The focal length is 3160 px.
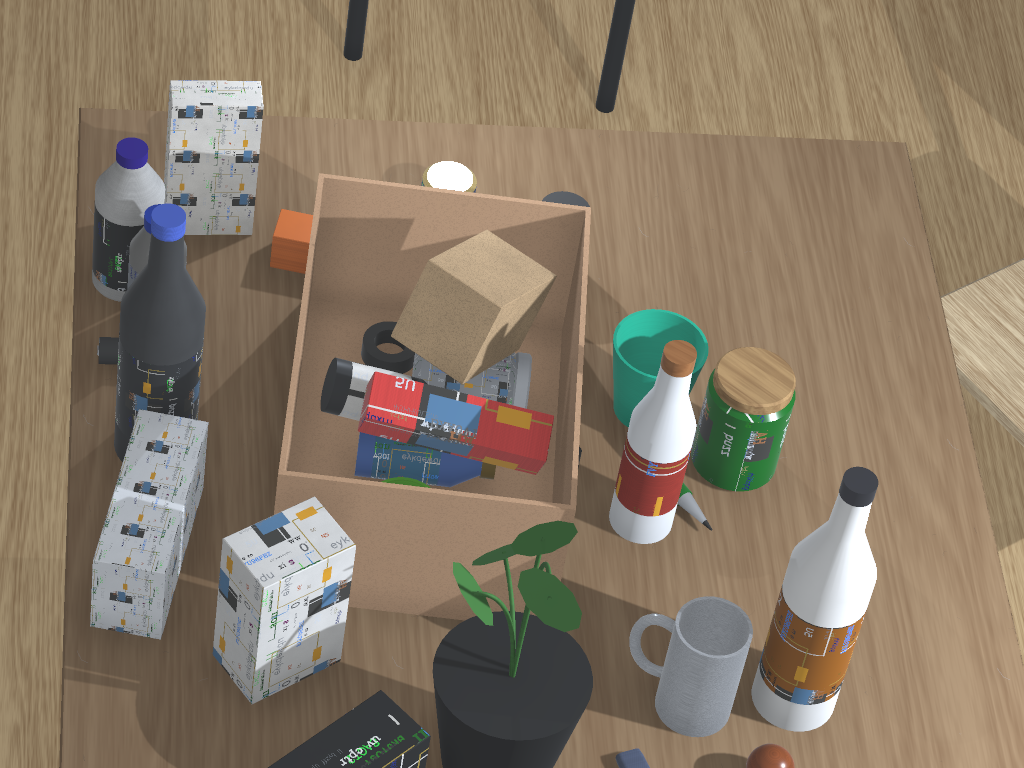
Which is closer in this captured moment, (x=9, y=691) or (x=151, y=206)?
(x=151, y=206)

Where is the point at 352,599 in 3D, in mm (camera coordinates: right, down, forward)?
(-144, 194, 2852)

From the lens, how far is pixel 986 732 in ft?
9.359

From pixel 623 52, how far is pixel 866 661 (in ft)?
6.039

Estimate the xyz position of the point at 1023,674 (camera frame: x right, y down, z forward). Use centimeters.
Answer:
(47.0, 26.7, 290.4)

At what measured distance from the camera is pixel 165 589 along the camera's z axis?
2765 millimetres

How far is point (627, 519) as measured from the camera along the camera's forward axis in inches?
115.58

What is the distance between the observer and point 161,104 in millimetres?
4547

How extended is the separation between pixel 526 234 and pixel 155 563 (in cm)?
52.4

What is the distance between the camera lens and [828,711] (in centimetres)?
282.4

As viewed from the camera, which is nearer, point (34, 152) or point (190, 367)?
point (190, 367)

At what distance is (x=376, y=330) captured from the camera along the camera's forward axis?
3.066 meters

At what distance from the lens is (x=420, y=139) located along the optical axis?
3.289 meters

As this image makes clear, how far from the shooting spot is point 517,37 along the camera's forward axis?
4.742 meters

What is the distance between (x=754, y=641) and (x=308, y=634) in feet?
1.388

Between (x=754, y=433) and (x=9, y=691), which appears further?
(x=9, y=691)

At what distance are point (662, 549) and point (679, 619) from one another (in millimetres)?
202
